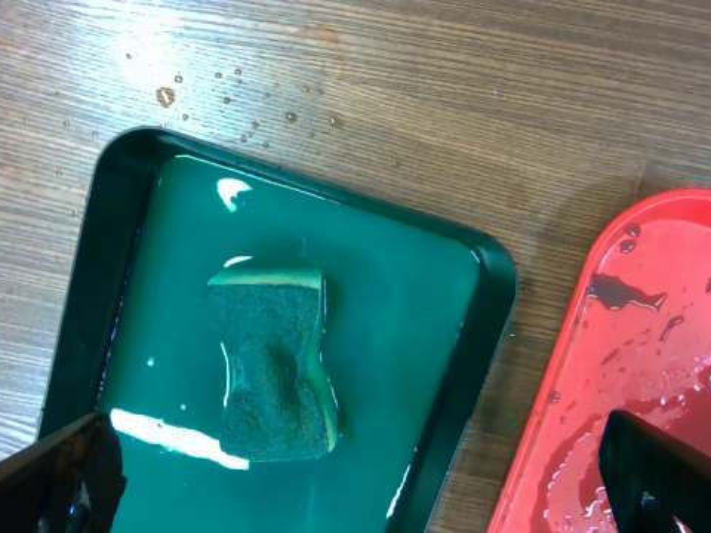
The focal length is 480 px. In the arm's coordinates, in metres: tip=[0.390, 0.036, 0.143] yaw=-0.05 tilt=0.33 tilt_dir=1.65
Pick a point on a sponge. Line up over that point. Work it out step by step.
Sponge: pixel (280, 413)
Spot straight below the gripper: (375, 296)
Gap right in the image: about -0.042 m
Gap up in the image: about -0.051 m
Image right, in the arm's axes = (cos(yaw), sin(yaw)) = (cos(-0.05), sin(-0.05)) = (0.999, -0.050)
Image up, in the arm's axes = (-sin(yaw), cos(yaw)) = (0.050, 0.999)
Move = gap right * image right + gap up * image up = -0.042 * (0.999, -0.050) + (-0.051) * (0.050, 0.999) = (-0.045, -0.049) m
Goal = tip + move = (0.390, 0.036) + (-0.045, -0.049) = (0.345, -0.013) m
Distance to move = sqrt((-0.045)^2 + (-0.049)^2) = 0.067 m
Already lined up (within 0.02 m)? 0.067 >= 0.02, so no
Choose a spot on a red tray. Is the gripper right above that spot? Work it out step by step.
Red tray: pixel (695, 347)
Spot straight below the gripper: (375, 296)
Gap right in the image: about 0.164 m
Gap up in the image: about -0.023 m
Image right, in the arm's axes = (cos(yaw), sin(yaw)) = (cos(-0.05), sin(-0.05)) = (0.999, -0.050)
Image up, in the arm's axes = (-sin(yaw), cos(yaw)) = (0.050, 0.999)
Move = gap right * image right + gap up * image up = 0.164 * (0.999, -0.050) + (-0.023) * (0.050, 0.999) = (0.163, -0.031) m
Goal = tip + move = (0.390, 0.036) + (0.163, -0.031) = (0.553, 0.005) m
Distance to move = sqrt(0.163^2 + (-0.031)^2) = 0.166 m
Lined up (within 0.02 m)? 0.166 >= 0.02, so no
